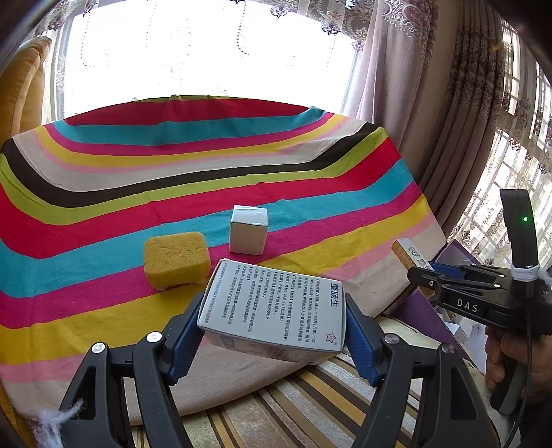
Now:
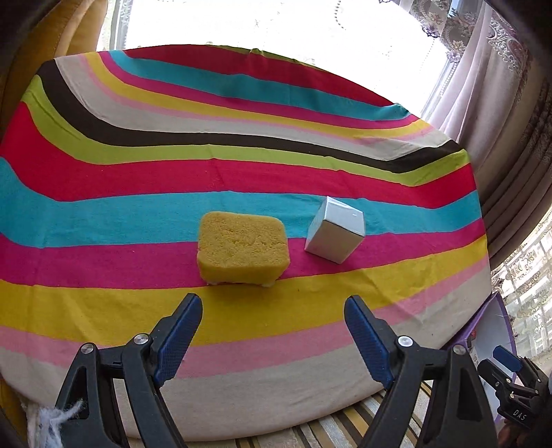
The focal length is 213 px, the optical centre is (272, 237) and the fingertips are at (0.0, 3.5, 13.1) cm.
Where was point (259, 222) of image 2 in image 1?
[184, 237]
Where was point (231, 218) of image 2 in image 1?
[164, 239]
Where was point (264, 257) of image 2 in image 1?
[190, 259]
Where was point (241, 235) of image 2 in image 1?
[172, 248]
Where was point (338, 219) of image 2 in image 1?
[243, 218]
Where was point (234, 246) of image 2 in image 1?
[167, 256]
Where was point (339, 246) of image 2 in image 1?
[252, 240]
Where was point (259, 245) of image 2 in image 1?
[185, 252]
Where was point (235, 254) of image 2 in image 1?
[169, 262]
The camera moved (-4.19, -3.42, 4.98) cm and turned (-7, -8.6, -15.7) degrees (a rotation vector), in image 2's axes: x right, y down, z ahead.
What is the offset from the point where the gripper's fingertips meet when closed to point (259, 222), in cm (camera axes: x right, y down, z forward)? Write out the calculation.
Same point in image 1: (184, 237)
Lens distortion: too large to triangulate
Estimated depth ≈ 16.3 cm
Right of the camera = (x - centre x) * depth / focal length = (259 - 272) * 16.3 / 213 = -1.0 cm
Down from the camera = (y - centre y) * depth / focal length = (222 - 237) * 16.3 / 213 = -1.1 cm
Offset = (right, down, depth) - fingertips = (-1.0, -1.1, 16.3) - (0.0, 3.5, 13.1) = (-1.0, -4.6, 3.2) cm
Would the fingertips close on that exact spot? no
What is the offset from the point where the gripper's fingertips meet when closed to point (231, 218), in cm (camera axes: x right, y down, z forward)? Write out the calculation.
Same point in image 1: (164, 239)
Lens distortion: too large to triangulate
Estimated depth ≈ 15.8 cm
Right of the camera = (x - centre x) * depth / focal length = (231 - 272) * 15.8 / 213 = -3.0 cm
Down from the camera = (y - centre y) * depth / focal length = (218 - 237) * 15.8 / 213 = -1.4 cm
Offset = (right, down, depth) - fingertips = (-3.0, -1.4, 15.8) - (0.0, 3.5, 13.1) = (-3.0, -4.9, 2.7) cm
Would the fingertips close on that exact spot? no
